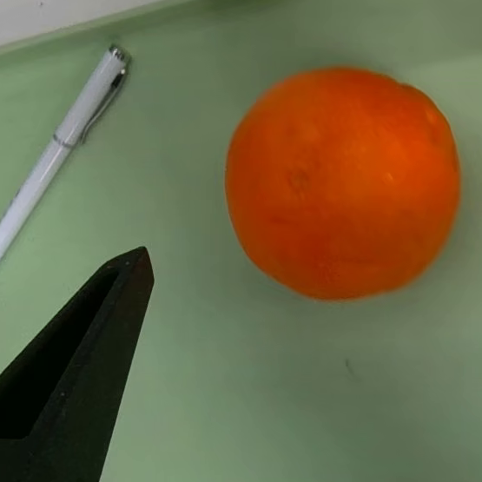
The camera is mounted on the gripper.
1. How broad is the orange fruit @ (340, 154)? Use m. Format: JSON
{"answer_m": 0.068}
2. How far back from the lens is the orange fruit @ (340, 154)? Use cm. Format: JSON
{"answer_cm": 14.9}
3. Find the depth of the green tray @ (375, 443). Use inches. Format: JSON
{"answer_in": 9.3}
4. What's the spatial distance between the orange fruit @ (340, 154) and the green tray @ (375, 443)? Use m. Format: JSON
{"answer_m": 0.134}
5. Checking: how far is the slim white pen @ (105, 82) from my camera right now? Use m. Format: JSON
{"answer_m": 0.234}
